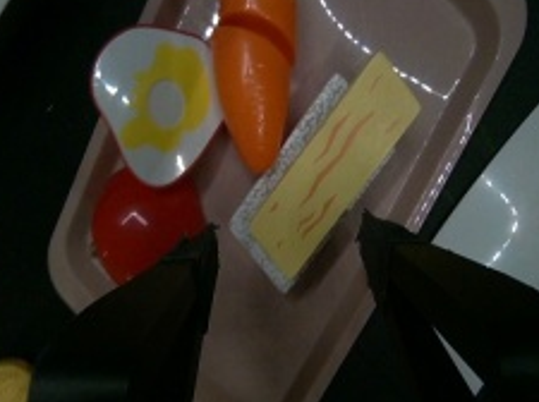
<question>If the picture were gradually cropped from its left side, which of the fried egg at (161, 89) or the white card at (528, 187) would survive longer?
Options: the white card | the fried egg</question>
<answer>the white card</answer>
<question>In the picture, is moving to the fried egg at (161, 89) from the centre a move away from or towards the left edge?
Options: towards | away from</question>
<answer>towards</answer>
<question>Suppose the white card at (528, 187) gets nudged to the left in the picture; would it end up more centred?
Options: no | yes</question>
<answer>yes</answer>
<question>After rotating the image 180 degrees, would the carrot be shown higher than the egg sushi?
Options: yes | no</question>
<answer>no</answer>
